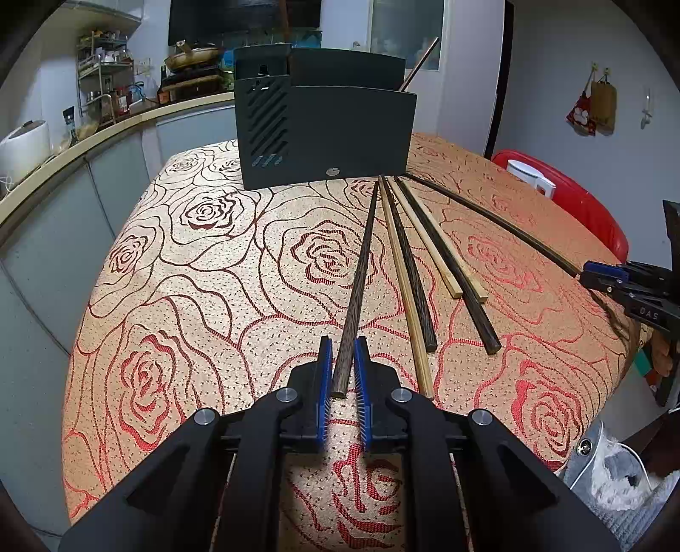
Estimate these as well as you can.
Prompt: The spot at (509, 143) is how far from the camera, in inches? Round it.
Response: I'd estimate 68 in.

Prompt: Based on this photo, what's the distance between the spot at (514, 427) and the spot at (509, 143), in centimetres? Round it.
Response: The distance is about 252 cm.

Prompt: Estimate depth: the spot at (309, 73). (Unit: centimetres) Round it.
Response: 23 cm from the camera.

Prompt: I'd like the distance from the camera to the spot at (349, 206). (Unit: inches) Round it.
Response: Approximately 10 in.

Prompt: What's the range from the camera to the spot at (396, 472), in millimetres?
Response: Close to 87 mm.

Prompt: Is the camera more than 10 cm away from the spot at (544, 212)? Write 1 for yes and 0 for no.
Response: 1

